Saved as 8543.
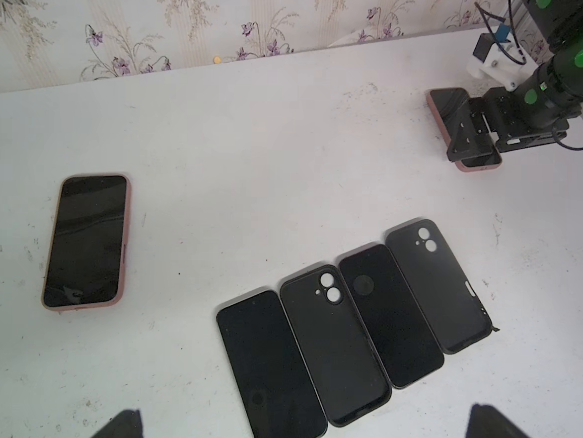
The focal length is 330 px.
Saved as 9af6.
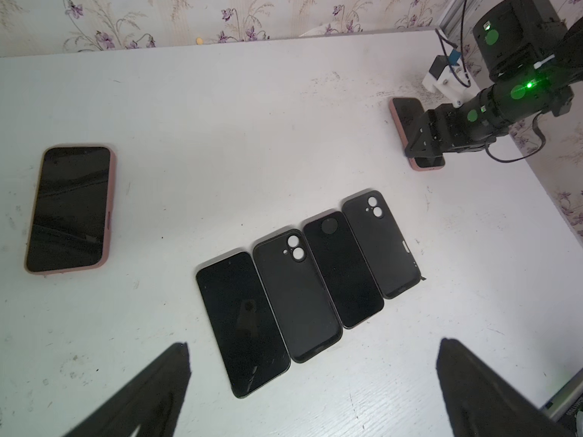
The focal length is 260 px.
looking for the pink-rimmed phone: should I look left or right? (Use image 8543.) left
